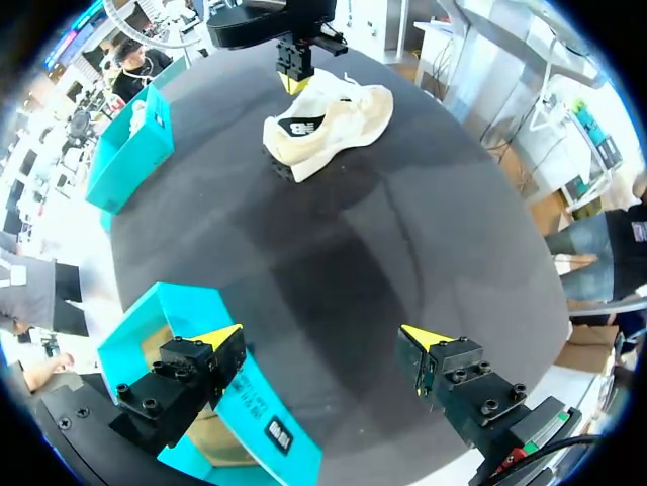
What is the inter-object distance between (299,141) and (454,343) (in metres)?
0.31

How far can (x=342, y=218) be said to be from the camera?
34.8cm

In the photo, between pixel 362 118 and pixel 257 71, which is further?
pixel 257 71

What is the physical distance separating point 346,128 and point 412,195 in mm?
165

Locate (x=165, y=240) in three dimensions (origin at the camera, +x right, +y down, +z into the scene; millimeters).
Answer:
(-345, -16, 381)

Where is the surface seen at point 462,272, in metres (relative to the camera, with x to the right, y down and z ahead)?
(0.241, 0.043, 0.308)

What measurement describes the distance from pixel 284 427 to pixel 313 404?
66mm

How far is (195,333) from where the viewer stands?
223mm

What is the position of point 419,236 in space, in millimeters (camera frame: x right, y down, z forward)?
(161, -19, 329)

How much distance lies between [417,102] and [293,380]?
63.6 cm

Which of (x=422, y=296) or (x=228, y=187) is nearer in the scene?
(x=422, y=296)

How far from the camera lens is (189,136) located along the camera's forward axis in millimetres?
445

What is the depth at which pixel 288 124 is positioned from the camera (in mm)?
302

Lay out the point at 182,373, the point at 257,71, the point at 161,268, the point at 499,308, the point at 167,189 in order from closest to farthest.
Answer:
the point at 182,373, the point at 499,308, the point at 161,268, the point at 167,189, the point at 257,71

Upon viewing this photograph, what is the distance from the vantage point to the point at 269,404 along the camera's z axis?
25.7 centimetres

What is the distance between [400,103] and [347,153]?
8.36 inches

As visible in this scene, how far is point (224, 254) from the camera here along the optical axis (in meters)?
0.36

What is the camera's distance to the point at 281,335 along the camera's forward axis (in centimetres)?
31.7

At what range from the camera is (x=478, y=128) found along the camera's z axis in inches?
22.50

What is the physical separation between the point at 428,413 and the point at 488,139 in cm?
97.5

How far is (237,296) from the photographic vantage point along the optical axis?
338 millimetres

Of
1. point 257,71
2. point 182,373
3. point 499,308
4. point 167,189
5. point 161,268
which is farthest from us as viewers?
point 257,71

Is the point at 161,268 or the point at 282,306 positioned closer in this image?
the point at 282,306
